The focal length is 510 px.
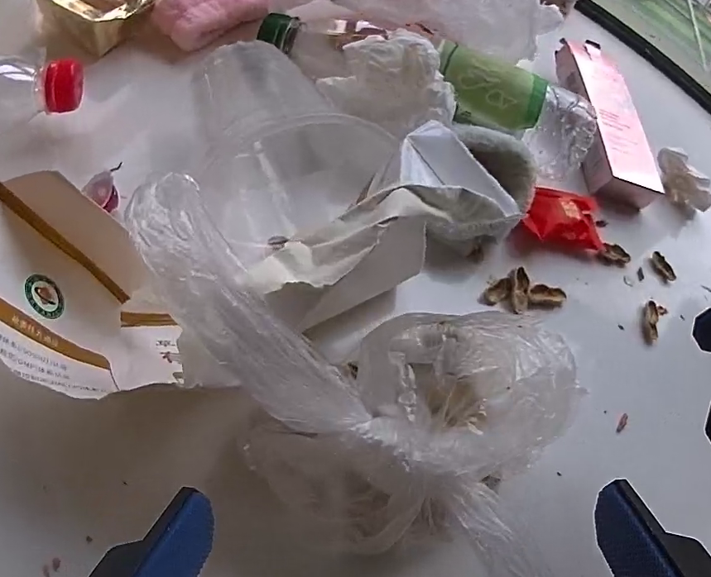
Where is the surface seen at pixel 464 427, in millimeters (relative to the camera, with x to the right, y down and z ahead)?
(34, 43, 152)

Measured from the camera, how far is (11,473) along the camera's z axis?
171 millimetres

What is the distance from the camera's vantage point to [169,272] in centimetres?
11.7

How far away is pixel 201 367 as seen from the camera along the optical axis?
13.2cm

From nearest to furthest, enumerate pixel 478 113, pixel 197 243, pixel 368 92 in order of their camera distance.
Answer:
pixel 197 243 < pixel 368 92 < pixel 478 113

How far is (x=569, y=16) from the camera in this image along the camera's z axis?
0.529 m

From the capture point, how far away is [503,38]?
0.859 ft

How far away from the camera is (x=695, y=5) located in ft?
1.547

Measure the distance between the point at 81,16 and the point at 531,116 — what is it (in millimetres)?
294

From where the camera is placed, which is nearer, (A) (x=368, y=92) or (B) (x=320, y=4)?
(A) (x=368, y=92)

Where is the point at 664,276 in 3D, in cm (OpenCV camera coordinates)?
(23.5, -1.5, 34.0)

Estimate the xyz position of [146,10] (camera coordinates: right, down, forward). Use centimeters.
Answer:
(-14.7, -19.5, 29.3)

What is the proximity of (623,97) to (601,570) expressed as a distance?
37.5 cm

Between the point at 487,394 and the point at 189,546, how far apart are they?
0.097 meters

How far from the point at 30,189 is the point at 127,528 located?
0.135 metres

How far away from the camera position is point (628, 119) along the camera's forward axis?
0.367m

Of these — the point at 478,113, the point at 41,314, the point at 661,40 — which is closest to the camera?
the point at 41,314

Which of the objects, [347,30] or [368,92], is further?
[347,30]

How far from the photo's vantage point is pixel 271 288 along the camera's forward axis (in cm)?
14.2

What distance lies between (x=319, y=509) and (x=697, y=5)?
69.9 centimetres

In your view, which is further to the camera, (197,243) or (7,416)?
(7,416)

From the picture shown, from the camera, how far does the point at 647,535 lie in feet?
0.257

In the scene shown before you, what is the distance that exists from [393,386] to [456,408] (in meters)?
0.021
